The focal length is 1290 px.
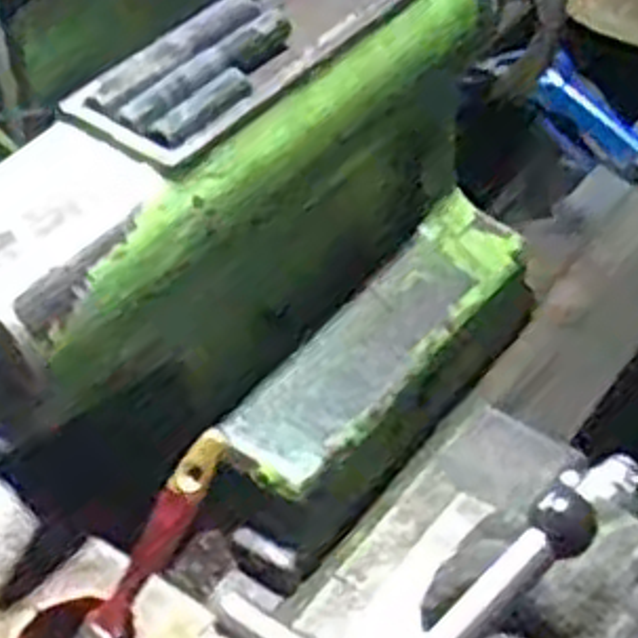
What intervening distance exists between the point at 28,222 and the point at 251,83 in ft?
0.498

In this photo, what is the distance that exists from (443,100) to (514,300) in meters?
0.177

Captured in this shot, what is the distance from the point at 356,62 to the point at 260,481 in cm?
26.2

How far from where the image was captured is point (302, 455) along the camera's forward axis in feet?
2.635

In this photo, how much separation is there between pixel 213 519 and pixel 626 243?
55.9 cm

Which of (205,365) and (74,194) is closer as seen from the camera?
(74,194)

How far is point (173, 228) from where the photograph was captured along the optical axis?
0.678m

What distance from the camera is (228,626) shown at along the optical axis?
611 mm

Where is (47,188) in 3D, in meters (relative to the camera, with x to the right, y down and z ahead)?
(-0.138, -0.067, 0.671)

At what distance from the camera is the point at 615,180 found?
1164 mm

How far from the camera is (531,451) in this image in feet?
2.761

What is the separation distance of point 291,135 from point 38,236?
0.173 meters

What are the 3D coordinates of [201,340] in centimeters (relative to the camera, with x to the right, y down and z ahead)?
(-7.6, 1.3, 85.3)

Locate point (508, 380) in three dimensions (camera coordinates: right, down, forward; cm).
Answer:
(14.4, 4.6, 97.6)

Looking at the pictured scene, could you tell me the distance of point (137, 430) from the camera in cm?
83.8

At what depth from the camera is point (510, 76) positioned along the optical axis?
3.707 ft

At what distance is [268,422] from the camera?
2.689 feet

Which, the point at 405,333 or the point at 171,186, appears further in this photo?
the point at 405,333

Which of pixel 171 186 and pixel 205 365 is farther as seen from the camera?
pixel 205 365

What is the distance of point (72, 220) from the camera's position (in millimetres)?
653

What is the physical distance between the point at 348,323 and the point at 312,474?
128mm
